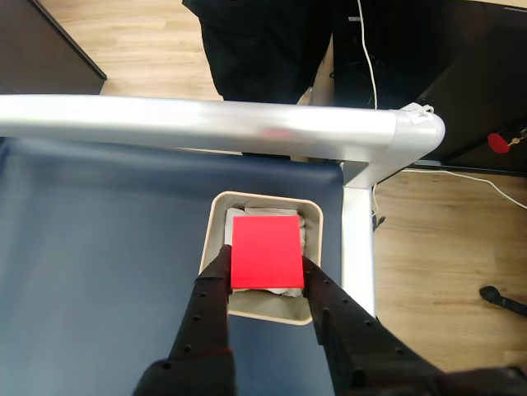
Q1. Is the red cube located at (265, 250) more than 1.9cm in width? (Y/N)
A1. Y

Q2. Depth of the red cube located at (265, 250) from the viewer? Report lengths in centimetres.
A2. Roughly 11.2cm from the viewpoint.

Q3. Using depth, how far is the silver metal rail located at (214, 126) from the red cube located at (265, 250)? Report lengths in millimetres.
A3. My estimate is 89mm.

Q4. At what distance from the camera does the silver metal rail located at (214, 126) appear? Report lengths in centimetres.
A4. Its depth is about 13.9cm.

